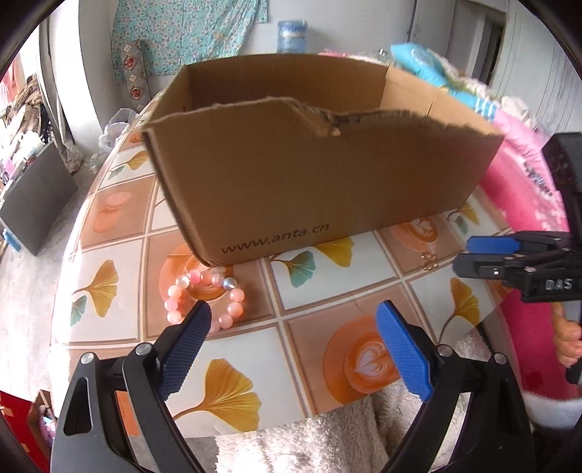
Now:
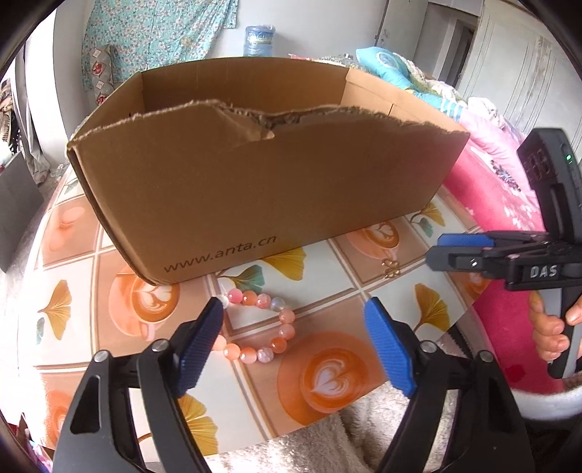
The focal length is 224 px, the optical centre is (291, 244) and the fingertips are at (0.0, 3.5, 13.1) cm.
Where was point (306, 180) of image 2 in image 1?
[362, 174]
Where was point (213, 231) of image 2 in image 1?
[275, 216]
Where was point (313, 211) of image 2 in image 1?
[364, 203]
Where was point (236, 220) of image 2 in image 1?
[297, 207]
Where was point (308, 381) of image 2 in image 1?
[351, 361]
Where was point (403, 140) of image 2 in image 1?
[445, 143]
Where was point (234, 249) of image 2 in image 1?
[290, 234]
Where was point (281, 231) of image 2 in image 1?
[334, 220]
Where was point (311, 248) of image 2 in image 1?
[358, 238]
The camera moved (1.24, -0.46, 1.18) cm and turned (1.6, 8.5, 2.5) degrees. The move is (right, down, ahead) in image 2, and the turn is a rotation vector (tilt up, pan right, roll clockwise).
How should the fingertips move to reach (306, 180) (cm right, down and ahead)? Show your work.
Same point in image 1: (362, 174)
Lens distortion: too large to triangulate
Estimated depth ≈ 11.4 cm
Right of the camera = (x - centre x) · depth / focal length = (306 - 291) · 11.4 / 224 = 0.8 cm
Down from the camera = (y - centre y) · depth / focal length = (180 - 244) · 11.4 / 224 = -3.3 cm
Offset = (right, down, depth) - fingertips = (0.8, -3.3, 11.4) - (0.0, 3.5, 13.1) = (0.8, -6.8, -1.7) cm
Between the fingers? no
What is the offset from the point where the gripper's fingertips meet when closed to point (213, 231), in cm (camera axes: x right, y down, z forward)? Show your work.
Same point in image 1: (275, 216)
Lens distortion: too large to triangulate
Estimated depth ≈ 11.4 cm
Right of the camera = (x - centre x) · depth / focal length = (213 - 291) · 11.4 / 224 = -4.0 cm
Down from the camera = (y - centre y) · depth / focal length = (231 - 244) · 11.4 / 224 = -0.7 cm
Offset = (right, down, depth) - fingertips = (-4.0, -0.7, 11.4) - (0.0, 3.5, 13.1) = (-4.0, -4.2, -1.7) cm
Between the fingers? no
